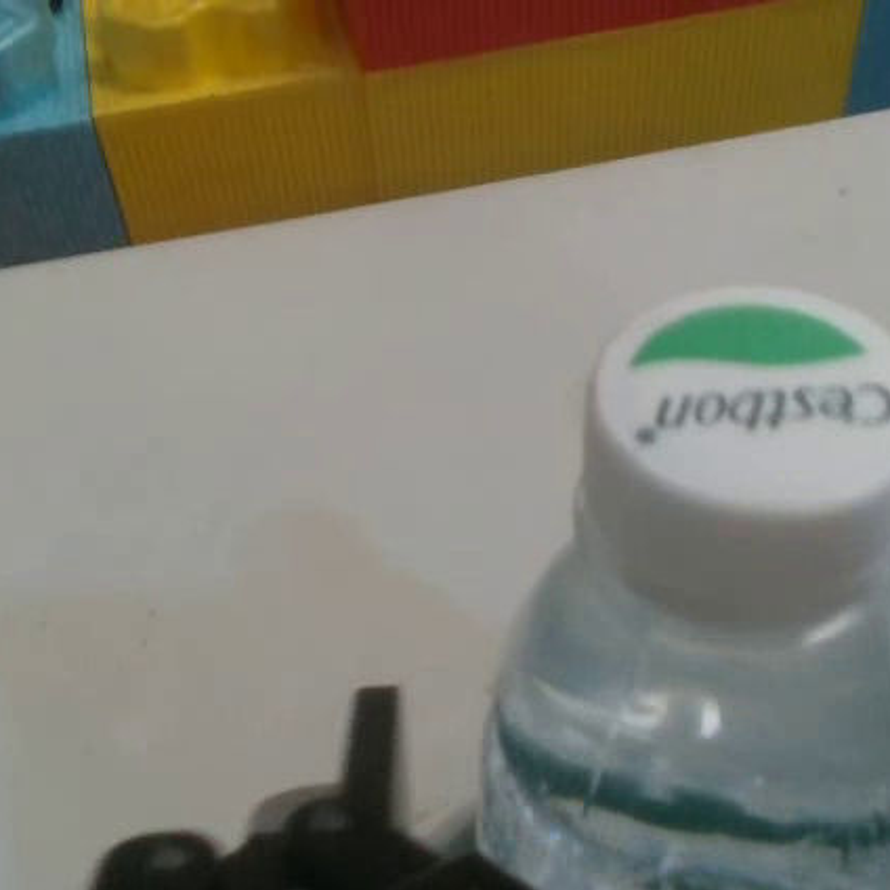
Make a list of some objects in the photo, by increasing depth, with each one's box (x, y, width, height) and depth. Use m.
1. yellow toy block: [86, 0, 290, 243]; 0.711 m
2. yellow toy block: [367, 0, 498, 197]; 0.767 m

